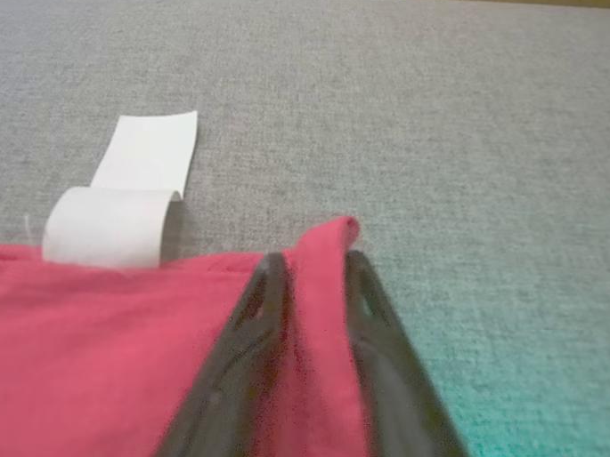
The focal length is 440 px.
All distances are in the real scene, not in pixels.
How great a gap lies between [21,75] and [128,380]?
0.128m

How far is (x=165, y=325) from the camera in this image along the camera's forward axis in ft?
0.304

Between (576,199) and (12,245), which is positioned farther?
(576,199)

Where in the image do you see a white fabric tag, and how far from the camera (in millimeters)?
(128, 195), 108 millimeters

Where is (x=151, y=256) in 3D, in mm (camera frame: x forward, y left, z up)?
(101, 35, -6)

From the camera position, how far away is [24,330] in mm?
91

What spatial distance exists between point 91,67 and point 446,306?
14.6 cm

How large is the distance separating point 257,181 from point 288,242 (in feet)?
0.074

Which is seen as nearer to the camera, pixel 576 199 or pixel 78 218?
pixel 78 218

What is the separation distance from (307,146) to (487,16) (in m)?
0.130

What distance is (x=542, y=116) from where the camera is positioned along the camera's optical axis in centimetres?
15.0

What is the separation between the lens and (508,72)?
0.168 meters

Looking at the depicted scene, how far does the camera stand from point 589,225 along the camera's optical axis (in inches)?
4.75

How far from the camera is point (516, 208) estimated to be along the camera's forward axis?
12.3 cm

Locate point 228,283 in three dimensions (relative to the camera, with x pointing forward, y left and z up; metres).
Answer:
(0.099, 0.017, -0.012)

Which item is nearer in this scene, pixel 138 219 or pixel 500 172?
pixel 138 219

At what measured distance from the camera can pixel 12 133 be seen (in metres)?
0.134

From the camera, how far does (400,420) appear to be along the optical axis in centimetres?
6.2
